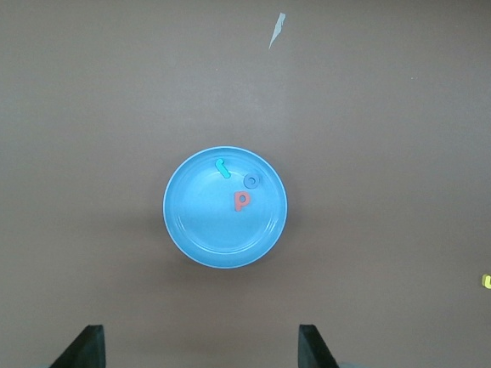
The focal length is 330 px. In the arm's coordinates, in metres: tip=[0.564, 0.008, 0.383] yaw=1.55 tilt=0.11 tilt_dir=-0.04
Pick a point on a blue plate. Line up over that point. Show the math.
Blue plate: pixel (225, 197)
Spot straight below the gripper: (217, 199)
Error right in the picture ~ 0.013 m
Error up in the picture ~ 0.003 m
Picture right, in the arm's axes = (cos(yaw), sin(yaw)) = (cos(1.55), sin(1.55)) = (0.021, 1.000)
Picture up, in the arm's axes = (-sin(yaw), cos(yaw)) = (-1.000, 0.021)
Move = error right * picture right + error up * picture up = 0.013 * (0.021, 1.000) + 0.003 * (-1.000, 0.021) = (-0.003, 0.013) m
Target = tip + move = (0.564, 0.008) + (-0.003, 0.013) = (0.561, 0.021) m
Distance to move = sqrt((-0.003)**2 + 0.013**2) = 0.013 m
Already lined up (within 0.02 m)? 0.013 < 0.02, so yes
